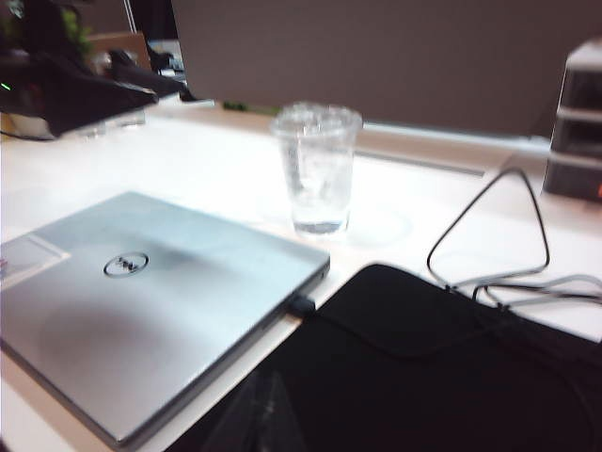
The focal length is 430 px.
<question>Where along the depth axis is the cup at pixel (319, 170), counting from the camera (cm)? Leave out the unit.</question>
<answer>42.1</answer>
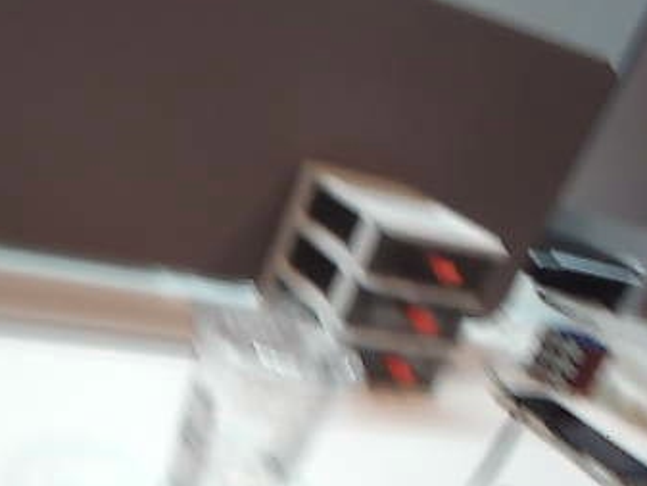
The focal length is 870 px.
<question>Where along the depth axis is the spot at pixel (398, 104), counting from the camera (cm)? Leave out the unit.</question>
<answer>84.5</answer>
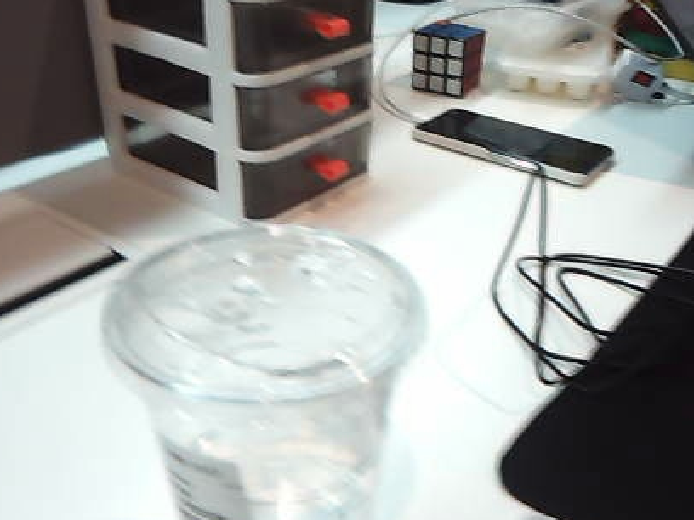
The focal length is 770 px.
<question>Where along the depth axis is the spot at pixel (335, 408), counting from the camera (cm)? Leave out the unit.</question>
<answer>21.1</answer>
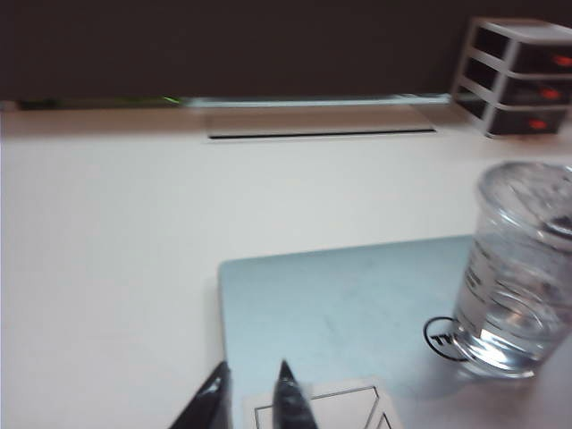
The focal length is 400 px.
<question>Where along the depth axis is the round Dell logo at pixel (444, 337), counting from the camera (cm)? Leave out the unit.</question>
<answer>29.4</answer>
